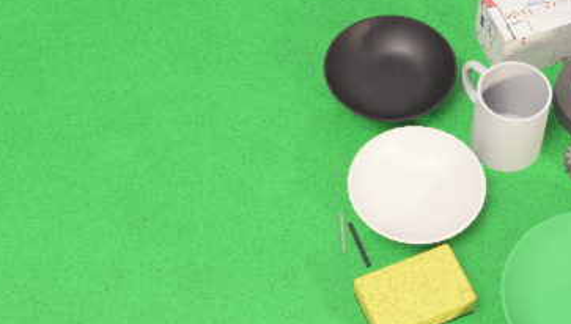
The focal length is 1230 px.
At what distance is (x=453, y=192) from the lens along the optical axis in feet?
4.167

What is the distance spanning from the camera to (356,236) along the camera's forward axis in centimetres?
124.8

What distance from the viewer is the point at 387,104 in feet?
4.382

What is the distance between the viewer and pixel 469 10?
4.615ft

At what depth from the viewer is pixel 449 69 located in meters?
1.331

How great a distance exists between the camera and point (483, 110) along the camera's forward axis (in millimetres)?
1225

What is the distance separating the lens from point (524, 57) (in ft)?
4.354

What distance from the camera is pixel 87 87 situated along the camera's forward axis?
1.373 m

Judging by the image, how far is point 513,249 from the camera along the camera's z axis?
118.1cm
